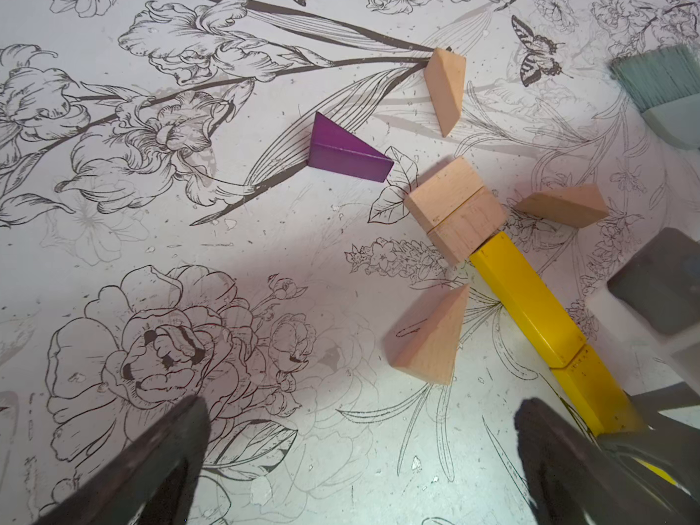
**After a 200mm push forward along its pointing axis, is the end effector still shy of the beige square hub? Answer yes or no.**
No.

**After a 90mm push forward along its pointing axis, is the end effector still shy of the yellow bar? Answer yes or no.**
Yes.

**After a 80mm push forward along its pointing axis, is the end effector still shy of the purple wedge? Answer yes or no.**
Yes.

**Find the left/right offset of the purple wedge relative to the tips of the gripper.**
Left: 13mm.

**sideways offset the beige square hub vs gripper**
Right: 67mm.

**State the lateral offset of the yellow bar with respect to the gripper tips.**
Right: 112mm.

